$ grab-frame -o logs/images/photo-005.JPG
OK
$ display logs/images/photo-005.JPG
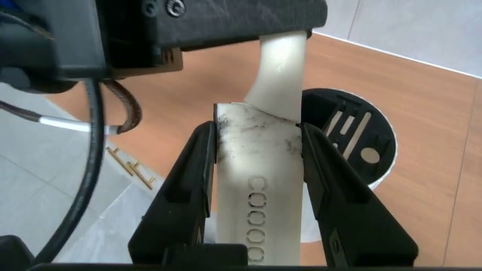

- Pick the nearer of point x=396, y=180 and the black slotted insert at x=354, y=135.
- the black slotted insert at x=354, y=135
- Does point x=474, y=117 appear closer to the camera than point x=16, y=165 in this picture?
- yes
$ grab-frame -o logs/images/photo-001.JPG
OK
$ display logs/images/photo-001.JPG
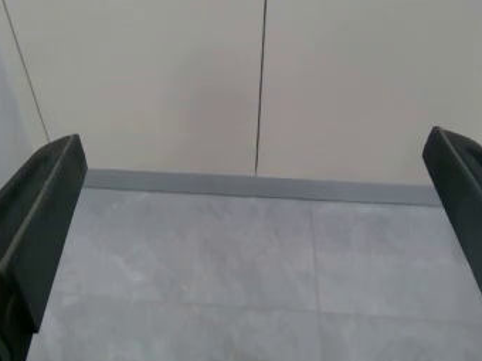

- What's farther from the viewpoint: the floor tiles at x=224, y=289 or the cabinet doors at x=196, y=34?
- the floor tiles
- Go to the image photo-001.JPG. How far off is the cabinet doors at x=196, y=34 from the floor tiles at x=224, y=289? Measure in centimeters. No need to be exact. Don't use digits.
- forty-five centimetres
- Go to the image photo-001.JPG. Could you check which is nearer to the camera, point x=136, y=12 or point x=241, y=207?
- point x=136, y=12
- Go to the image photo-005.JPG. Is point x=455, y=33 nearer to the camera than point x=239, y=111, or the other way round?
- point x=239, y=111
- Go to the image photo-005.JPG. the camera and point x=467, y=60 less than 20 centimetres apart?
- no
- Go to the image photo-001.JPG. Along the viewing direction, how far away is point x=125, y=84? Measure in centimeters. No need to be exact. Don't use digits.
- seventy-seven centimetres
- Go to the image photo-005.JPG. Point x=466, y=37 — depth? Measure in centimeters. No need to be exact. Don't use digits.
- fifty-two centimetres
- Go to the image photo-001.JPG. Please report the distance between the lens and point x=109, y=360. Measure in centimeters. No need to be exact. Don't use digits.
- seventy-three centimetres
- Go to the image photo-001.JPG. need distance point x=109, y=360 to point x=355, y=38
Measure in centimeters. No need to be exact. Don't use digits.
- sixty-four centimetres
